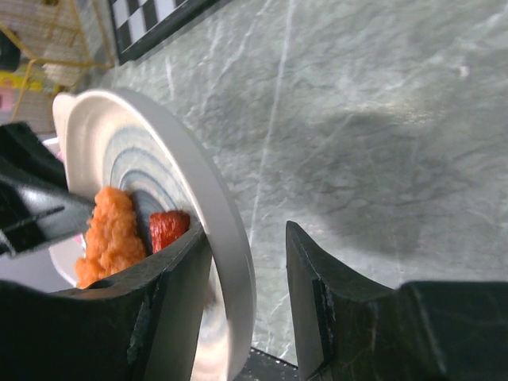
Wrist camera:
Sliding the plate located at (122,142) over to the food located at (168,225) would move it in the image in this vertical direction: down.
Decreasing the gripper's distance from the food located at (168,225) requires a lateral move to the left.
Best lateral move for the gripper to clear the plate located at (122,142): right.
